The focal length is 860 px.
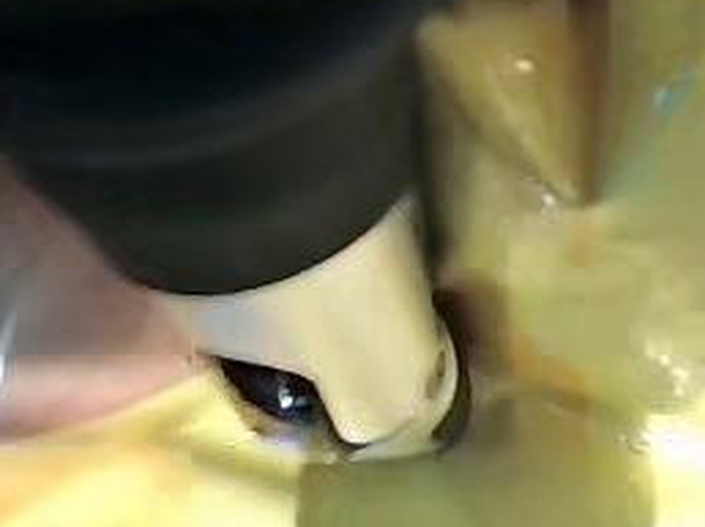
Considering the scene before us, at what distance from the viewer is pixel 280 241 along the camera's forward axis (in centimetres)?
8.4

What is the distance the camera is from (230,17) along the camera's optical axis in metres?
0.067

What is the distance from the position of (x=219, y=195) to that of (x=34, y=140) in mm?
15

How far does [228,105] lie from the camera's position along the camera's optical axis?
0.070 m

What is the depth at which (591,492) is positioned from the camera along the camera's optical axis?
4.32 inches

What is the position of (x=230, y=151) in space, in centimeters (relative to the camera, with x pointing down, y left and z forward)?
(-0.9, 1.0, 7.4)

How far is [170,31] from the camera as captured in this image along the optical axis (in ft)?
0.219

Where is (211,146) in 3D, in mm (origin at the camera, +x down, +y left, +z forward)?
(-10, 11, 74)

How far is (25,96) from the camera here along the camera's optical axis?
0.070 m

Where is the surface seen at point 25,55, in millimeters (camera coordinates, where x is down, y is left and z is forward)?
(-16, 24, 69)

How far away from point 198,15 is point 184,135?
0.010 meters

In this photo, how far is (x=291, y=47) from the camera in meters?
0.068

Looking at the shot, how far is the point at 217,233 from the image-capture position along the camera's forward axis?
82mm

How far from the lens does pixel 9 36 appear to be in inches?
2.68
